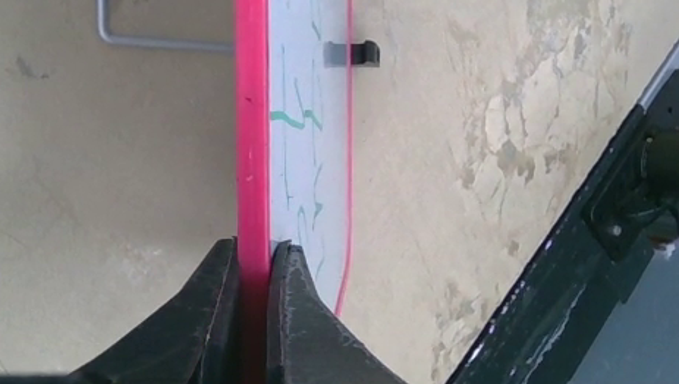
sensor-to-point 380,324 distance - 18.0 inches
point 371,232 distance from viewpoint - 17.4 inches
point 57,232 z distance from camera - 12.6 inches
less depth (point 15,358 vs point 609,79) - point 15,358
point 94,232 z distance from camera - 13.0 inches
Euclidean point 57,232–point 609,79 - 19.1 inches
